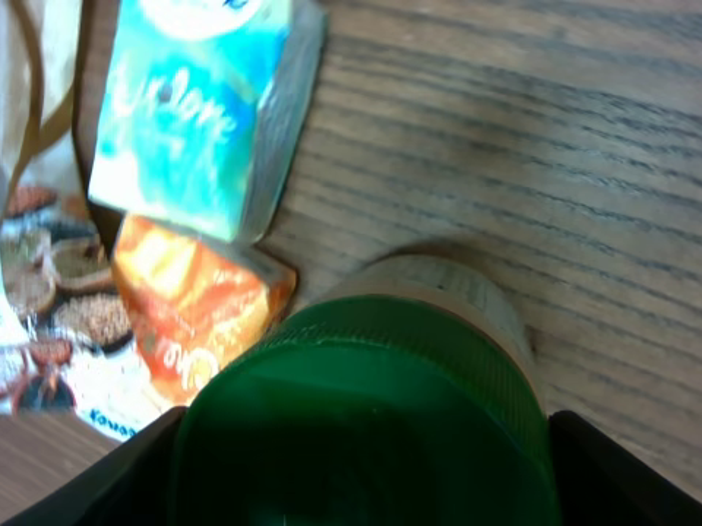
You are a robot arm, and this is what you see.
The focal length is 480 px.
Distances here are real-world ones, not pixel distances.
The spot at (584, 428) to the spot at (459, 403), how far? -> 1.3 inches
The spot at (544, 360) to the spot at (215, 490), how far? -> 4.1 inches
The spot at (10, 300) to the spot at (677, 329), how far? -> 7.5 inches
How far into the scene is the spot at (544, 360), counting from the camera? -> 5.6 inches
